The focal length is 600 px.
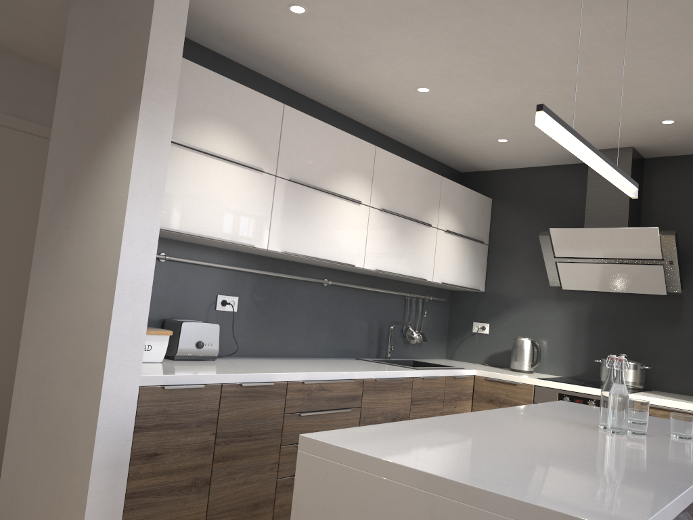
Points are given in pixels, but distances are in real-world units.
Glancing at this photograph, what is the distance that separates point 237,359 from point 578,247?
2.53m

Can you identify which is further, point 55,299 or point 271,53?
point 271,53

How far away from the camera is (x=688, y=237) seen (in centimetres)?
412

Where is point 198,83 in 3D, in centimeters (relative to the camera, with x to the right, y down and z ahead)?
(-69, -82, 281)

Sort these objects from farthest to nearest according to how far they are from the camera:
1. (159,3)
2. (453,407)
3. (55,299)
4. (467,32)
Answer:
(453,407) → (467,32) → (55,299) → (159,3)

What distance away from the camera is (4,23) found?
3.18 m

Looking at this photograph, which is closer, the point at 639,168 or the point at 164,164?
the point at 164,164

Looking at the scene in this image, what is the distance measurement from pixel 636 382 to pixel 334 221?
7.51ft

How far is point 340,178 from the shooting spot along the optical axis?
360 centimetres

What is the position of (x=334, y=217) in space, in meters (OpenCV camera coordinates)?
(-0.07, -0.26, 3.56)

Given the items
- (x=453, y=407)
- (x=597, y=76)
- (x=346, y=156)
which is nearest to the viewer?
(x=597, y=76)

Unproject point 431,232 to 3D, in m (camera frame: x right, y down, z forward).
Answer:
(0.62, -0.20, 4.38)

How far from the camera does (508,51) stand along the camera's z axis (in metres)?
2.91

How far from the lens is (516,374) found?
433cm

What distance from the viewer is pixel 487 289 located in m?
5.03

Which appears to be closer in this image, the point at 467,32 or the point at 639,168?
the point at 467,32

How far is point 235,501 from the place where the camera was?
8.79ft

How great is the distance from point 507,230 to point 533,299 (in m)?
0.62

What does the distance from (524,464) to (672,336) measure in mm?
3183

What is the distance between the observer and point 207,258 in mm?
3258

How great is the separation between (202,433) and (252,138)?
57.5 inches

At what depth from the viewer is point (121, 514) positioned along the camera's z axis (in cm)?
226

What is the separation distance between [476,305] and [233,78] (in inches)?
110
